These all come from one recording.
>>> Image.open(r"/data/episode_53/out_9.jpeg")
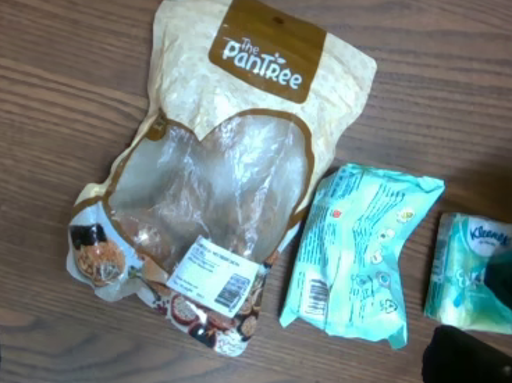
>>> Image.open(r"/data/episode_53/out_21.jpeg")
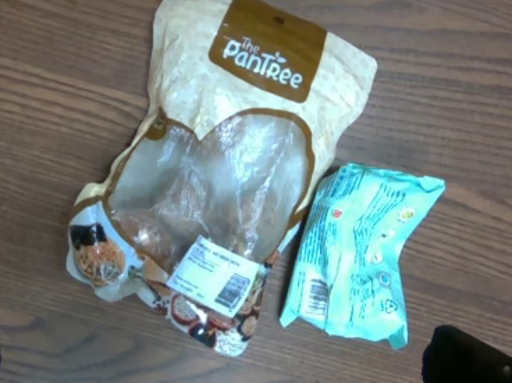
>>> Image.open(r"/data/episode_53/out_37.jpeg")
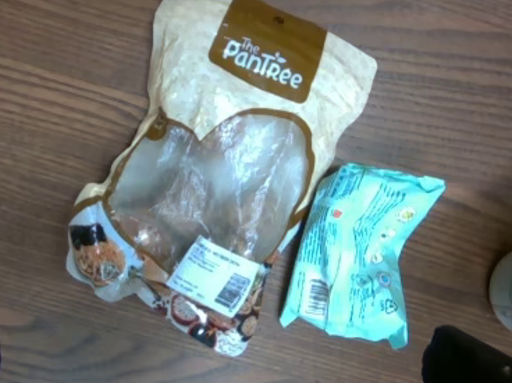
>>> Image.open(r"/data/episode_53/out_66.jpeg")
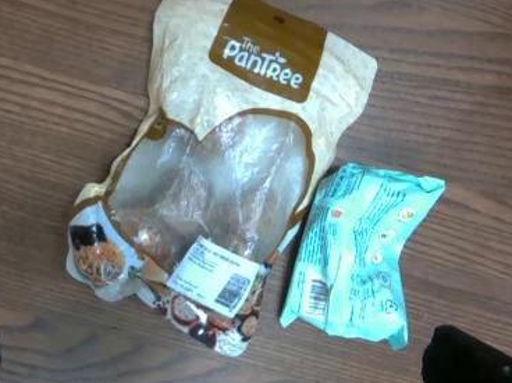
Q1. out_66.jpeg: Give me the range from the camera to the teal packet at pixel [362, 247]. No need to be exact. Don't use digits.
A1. Twelve inches

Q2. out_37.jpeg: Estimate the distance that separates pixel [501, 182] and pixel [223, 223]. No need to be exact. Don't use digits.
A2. Eight inches

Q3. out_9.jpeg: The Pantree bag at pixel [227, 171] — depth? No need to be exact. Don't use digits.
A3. Eleven inches

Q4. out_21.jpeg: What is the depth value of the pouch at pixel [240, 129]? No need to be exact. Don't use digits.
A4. Eleven inches

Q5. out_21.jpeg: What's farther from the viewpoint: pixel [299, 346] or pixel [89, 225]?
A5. Pixel [299, 346]

